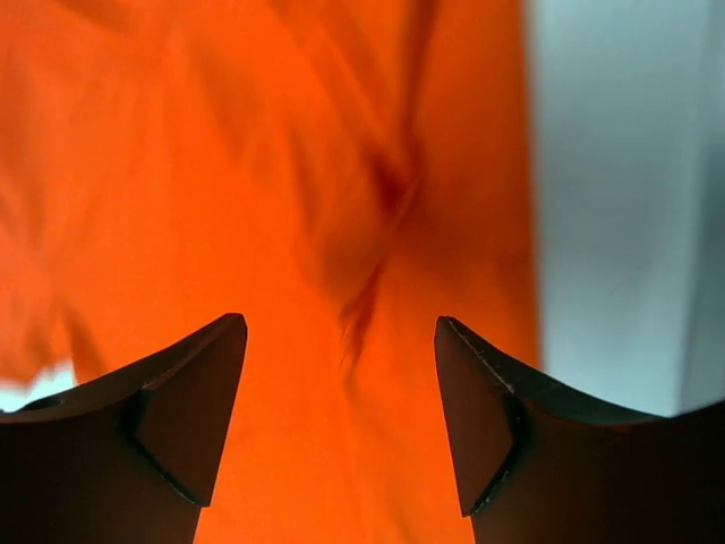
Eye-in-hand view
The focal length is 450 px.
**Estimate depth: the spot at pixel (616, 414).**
6.8 cm

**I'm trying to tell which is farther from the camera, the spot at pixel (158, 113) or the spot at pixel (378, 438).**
the spot at pixel (378, 438)

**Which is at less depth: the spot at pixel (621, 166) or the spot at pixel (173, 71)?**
the spot at pixel (621, 166)

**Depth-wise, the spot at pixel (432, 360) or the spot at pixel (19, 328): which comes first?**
the spot at pixel (432, 360)

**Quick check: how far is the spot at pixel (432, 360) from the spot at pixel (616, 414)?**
15.1 cm

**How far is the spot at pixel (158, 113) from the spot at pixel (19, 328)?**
23.3 cm

